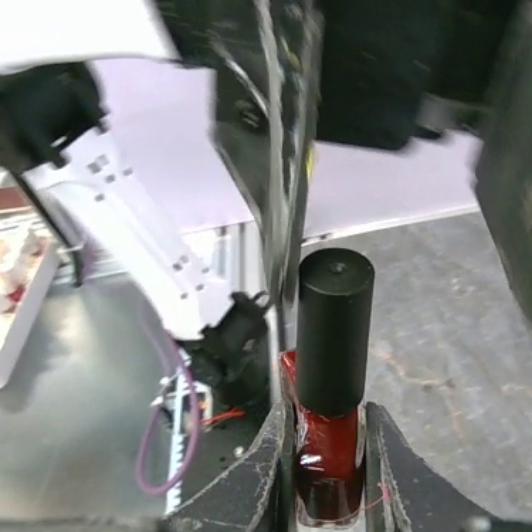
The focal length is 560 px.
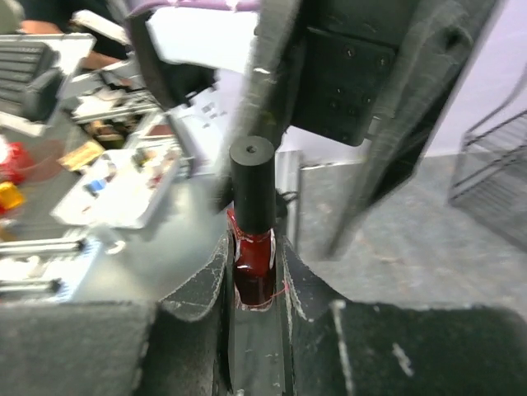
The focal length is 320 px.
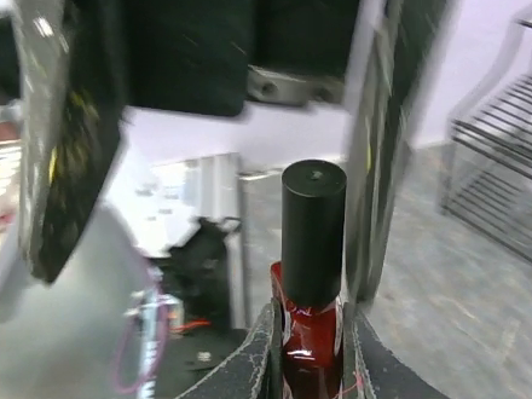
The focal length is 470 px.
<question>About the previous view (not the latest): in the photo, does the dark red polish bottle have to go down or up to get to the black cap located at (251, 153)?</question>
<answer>Up</answer>
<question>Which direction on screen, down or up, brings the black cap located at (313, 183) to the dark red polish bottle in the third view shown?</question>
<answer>Down</answer>
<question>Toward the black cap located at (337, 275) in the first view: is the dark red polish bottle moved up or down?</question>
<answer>Up</answer>
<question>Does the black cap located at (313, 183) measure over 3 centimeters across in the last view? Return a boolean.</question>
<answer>False</answer>
